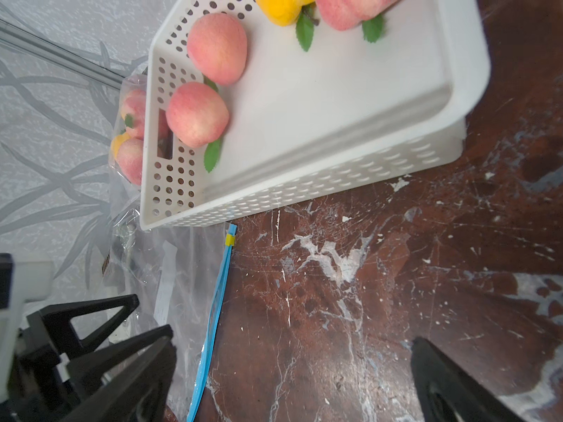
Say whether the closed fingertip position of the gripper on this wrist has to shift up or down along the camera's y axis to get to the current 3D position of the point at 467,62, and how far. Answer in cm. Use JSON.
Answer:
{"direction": "up", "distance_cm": 10.3}

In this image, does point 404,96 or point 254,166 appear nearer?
point 404,96

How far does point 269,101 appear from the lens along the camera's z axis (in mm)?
282

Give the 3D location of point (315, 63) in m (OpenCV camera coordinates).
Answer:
(0.035, -0.140, 0.241)

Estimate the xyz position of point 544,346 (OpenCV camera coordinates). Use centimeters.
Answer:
(13.9, 6.7, 11.9)

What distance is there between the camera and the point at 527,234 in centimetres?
12.8

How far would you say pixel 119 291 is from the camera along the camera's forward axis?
1.808 ft

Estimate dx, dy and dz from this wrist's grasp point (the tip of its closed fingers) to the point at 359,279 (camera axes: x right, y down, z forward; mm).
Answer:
(59, 1, 96)

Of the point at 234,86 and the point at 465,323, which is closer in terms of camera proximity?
the point at 465,323

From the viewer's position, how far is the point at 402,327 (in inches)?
6.53

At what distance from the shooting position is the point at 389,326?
0.562ft

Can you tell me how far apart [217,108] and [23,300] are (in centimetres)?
24.1

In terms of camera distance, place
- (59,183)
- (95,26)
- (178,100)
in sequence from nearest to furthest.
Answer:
(178,100) < (95,26) < (59,183)

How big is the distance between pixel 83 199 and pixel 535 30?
841 mm

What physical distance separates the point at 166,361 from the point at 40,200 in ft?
2.39

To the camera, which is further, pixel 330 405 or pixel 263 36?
pixel 263 36

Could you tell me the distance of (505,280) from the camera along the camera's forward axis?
0.13 meters

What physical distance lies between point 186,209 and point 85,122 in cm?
55.3

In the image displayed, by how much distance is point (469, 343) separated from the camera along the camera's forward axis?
0.14 metres

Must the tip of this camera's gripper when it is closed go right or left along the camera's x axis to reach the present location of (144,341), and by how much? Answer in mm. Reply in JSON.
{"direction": "left", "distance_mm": 126}

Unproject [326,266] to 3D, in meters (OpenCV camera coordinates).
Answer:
(0.040, 0.046, 0.213)

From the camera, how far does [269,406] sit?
0.24 meters

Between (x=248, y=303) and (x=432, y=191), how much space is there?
216mm

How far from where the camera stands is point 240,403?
0.27m

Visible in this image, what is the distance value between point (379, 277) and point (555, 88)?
0.478ft

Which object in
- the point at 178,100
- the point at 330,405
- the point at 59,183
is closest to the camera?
the point at 330,405

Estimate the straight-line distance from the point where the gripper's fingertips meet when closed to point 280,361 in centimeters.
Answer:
16.7
